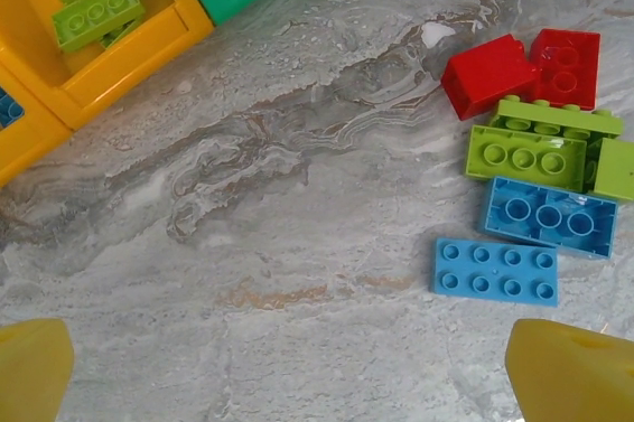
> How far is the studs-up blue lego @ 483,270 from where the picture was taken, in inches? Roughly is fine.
10 inches
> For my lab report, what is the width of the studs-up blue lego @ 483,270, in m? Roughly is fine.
0.03 metres
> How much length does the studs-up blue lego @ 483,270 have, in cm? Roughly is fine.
6 centimetres
